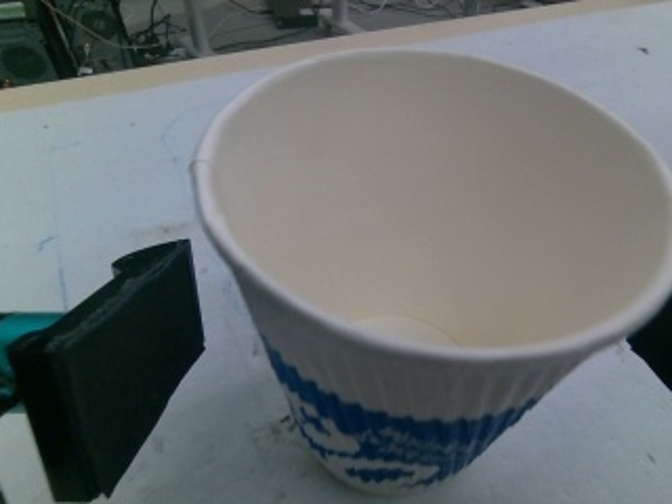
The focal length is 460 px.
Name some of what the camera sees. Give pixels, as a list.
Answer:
- blue band (408, 437)

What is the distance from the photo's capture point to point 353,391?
6.7 centimetres

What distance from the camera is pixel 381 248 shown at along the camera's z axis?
0.384ft

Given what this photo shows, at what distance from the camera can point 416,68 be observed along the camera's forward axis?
0.105 metres

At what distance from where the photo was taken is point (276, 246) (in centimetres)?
9.4

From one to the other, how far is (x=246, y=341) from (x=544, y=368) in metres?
0.116

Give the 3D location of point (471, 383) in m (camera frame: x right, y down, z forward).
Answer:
(0.018, 0.017, 0.059)

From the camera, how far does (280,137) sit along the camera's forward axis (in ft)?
0.328

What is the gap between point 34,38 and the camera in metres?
1.145

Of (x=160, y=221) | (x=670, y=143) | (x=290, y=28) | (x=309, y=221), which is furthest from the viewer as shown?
(x=290, y=28)

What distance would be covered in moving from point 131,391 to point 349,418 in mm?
35

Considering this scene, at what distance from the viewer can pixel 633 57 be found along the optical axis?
0.321 meters

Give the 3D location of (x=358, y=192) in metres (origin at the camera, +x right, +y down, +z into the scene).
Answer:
(0.005, -0.014, 0.106)

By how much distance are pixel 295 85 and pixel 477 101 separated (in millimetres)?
43

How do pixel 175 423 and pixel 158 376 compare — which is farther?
pixel 175 423

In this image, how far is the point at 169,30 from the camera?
179.4 cm

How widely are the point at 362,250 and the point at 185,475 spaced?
0.261 ft

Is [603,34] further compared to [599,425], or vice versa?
[603,34]
